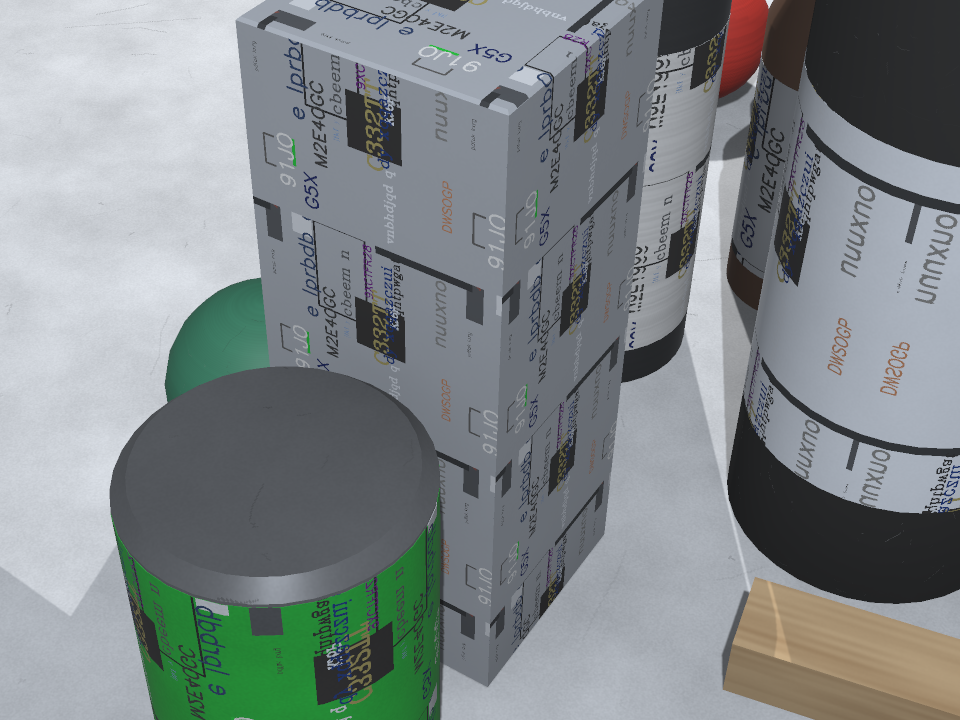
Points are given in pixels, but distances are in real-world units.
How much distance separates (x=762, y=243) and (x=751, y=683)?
0.179 meters

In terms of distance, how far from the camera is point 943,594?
0.448 metres

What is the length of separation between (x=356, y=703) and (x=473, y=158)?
12.7 centimetres

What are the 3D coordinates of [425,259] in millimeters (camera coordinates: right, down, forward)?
(-12, -23, 332)

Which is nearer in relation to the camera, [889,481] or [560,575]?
[889,481]

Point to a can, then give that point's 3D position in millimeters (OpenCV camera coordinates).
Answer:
(283,551), at (-41, 40, 312)

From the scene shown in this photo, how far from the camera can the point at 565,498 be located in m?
0.417

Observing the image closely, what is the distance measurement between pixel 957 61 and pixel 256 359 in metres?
0.211

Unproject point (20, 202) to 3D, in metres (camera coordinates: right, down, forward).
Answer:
(-0.184, -0.063, 0.592)

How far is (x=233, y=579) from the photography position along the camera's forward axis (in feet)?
1.006

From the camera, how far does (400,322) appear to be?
0.349 metres

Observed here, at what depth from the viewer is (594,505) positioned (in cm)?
44.3

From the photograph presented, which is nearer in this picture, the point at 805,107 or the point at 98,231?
the point at 805,107

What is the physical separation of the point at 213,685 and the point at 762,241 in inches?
11.15

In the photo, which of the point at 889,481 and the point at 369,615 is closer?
the point at 369,615

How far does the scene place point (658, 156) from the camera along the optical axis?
1.500 feet

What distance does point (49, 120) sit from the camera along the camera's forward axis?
2.093 feet

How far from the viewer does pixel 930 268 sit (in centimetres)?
36.5
